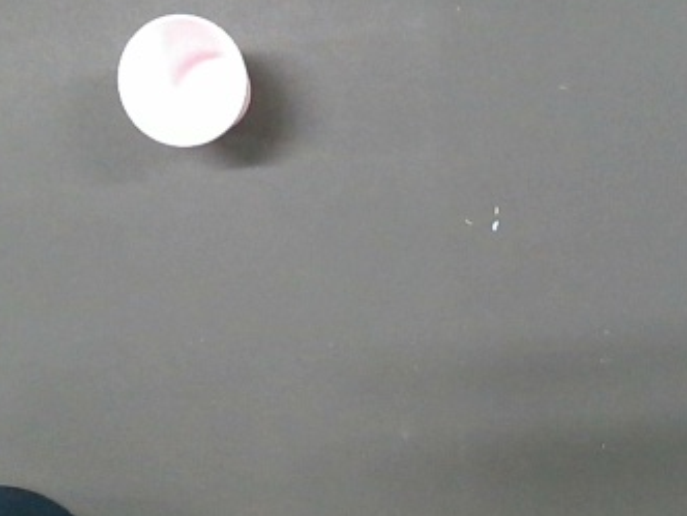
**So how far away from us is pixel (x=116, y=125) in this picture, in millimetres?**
It's roughly 568 millimetres from the lens.

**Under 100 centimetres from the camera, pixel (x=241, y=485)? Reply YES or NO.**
YES

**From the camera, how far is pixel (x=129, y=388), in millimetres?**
Approximately 592 millimetres.

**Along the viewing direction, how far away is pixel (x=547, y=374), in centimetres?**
57.8 centimetres, roughly.

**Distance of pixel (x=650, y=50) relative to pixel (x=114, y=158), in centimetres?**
The distance is about 37.6 centimetres.

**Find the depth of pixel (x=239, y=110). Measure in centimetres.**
About 48.2 centimetres.

